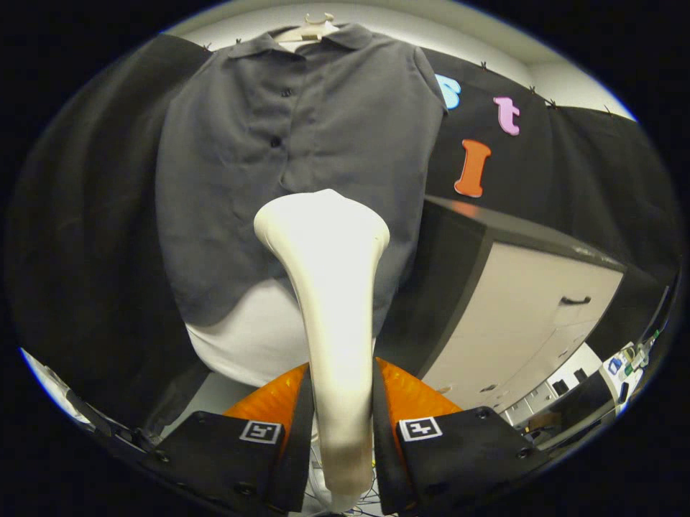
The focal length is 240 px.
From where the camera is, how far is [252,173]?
297 mm

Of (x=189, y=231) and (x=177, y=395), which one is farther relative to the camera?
(x=177, y=395)

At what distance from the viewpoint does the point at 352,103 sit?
0.27m

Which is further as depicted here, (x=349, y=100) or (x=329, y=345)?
(x=349, y=100)

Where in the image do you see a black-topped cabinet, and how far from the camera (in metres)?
(524,316), 0.277 metres

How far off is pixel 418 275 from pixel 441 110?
0.30 metres

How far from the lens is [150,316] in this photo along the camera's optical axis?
2.456 ft

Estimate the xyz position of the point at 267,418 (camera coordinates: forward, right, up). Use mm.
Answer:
(71, -32, -76)

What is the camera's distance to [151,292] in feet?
2.48

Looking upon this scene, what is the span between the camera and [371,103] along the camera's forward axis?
268 mm

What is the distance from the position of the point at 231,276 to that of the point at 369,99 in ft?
1.22

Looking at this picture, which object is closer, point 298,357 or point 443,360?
point 443,360

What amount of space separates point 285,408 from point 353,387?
3.8 cm

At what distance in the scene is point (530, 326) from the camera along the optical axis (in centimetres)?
29.1

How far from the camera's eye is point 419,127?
27.4 cm

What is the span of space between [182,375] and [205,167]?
4.181 feet

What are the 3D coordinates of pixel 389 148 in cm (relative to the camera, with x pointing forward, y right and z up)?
(28.7, 6.1, 17.3)

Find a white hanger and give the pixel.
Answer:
(310, 26)

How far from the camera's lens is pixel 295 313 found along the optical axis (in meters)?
0.36
